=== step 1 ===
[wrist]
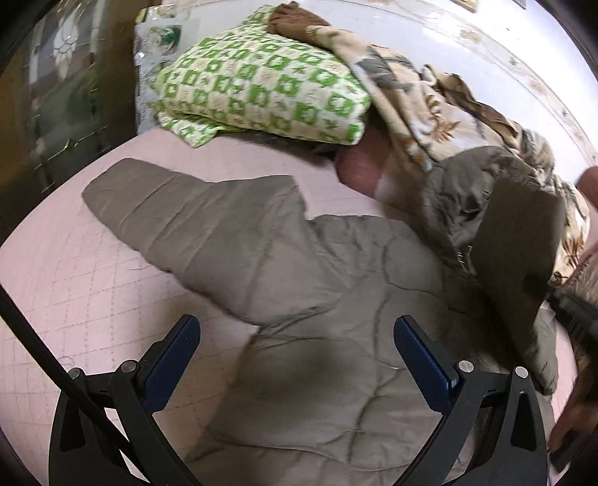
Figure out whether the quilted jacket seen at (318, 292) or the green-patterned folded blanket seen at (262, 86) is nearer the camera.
the quilted jacket
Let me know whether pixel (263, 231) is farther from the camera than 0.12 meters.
yes
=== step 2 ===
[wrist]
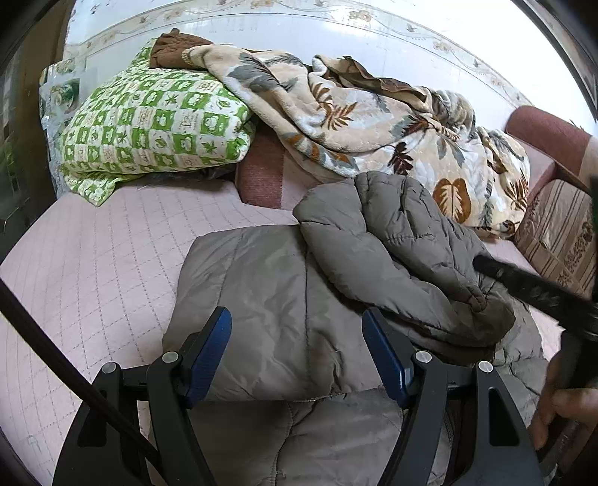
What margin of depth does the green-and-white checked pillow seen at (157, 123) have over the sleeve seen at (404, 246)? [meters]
0.094 meters
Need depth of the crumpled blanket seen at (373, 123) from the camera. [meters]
0.402 meters
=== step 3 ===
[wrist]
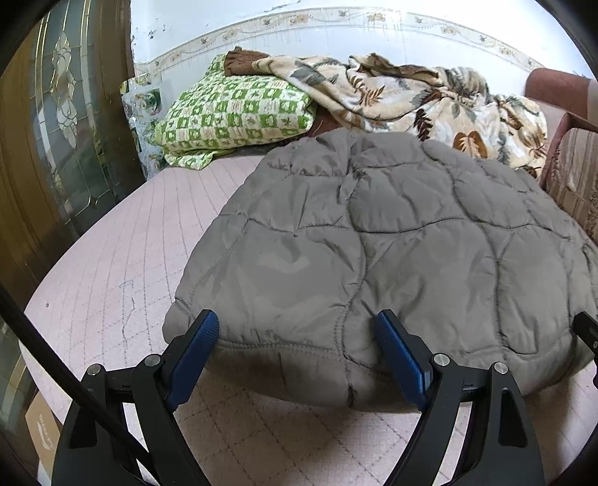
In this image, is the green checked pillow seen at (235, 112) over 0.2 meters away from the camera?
yes
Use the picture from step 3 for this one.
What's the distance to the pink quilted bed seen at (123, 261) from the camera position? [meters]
0.290 meters
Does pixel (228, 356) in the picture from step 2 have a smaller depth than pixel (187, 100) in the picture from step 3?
yes
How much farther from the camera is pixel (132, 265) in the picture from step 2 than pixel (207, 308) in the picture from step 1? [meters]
0.048 meters
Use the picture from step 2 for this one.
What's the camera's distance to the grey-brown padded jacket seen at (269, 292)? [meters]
0.183 meters
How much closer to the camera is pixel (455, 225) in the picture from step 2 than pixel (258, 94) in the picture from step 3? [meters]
0.231 meters
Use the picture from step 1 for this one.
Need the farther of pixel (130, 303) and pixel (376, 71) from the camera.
pixel (376, 71)
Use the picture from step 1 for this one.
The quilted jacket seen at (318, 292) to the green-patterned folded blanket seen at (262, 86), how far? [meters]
0.362 meters
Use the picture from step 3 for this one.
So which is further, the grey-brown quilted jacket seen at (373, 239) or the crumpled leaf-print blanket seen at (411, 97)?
the crumpled leaf-print blanket
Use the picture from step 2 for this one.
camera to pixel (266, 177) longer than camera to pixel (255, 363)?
yes
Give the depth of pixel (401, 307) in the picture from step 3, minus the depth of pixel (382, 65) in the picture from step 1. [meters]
-0.187 meters
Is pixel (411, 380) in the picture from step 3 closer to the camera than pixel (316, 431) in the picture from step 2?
yes
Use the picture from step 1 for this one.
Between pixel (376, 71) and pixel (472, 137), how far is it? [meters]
0.267 meters
